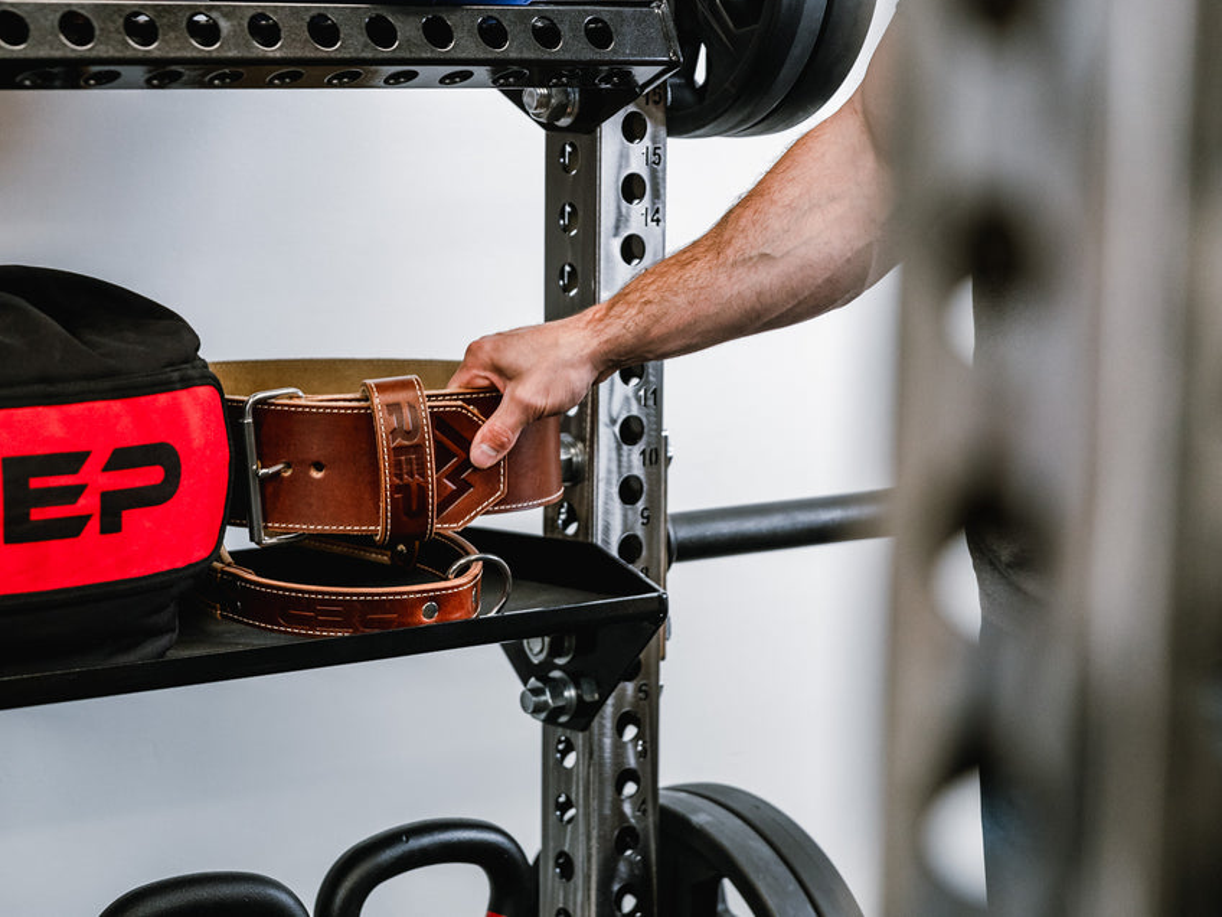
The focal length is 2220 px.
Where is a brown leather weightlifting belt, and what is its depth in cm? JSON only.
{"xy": [363, 492], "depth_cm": 172.6}
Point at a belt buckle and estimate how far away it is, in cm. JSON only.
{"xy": [260, 469], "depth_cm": 173.3}
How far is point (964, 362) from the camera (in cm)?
74.0
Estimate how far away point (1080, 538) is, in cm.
74.0
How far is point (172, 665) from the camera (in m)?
1.646
